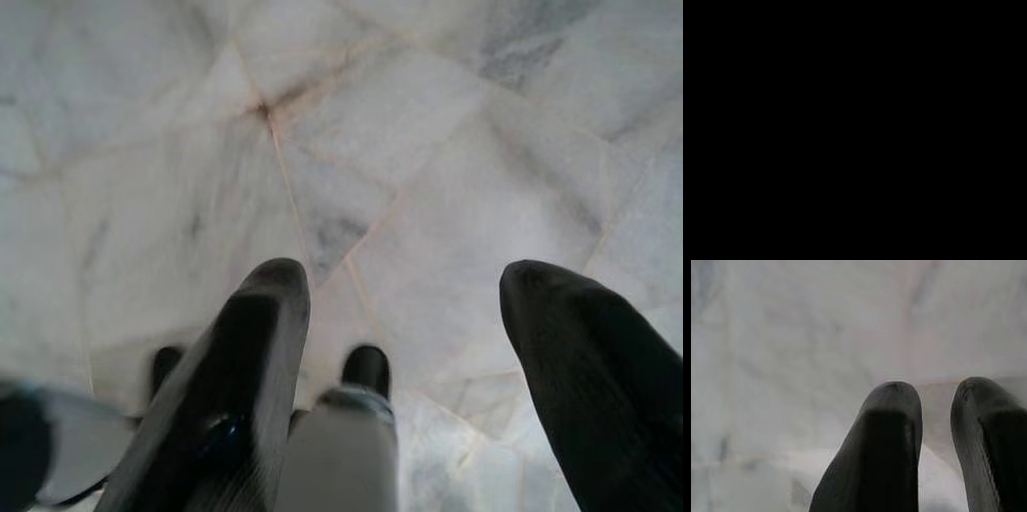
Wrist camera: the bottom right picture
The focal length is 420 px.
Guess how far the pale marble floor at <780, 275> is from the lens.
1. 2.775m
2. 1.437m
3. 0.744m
3. 0.744m

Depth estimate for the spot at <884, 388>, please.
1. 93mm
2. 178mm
1. 93mm

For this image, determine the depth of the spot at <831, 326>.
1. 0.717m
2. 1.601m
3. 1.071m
1. 0.717m

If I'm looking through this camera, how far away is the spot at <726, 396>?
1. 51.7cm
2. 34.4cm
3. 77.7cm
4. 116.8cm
3. 77.7cm

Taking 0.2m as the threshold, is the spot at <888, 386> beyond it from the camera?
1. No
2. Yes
1. No

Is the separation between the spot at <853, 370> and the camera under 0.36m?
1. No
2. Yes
1. No

